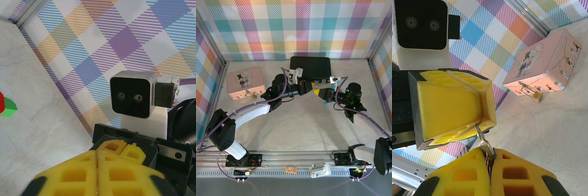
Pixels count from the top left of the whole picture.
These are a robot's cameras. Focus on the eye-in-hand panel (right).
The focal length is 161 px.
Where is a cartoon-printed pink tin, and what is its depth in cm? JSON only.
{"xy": [546, 61], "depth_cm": 46.0}
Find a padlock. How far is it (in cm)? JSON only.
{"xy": [537, 97], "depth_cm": 52.4}
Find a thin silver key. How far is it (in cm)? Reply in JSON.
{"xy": [484, 143], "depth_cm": 8.5}
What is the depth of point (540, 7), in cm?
71.6
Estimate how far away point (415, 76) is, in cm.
9.9
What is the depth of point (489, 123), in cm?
8.9
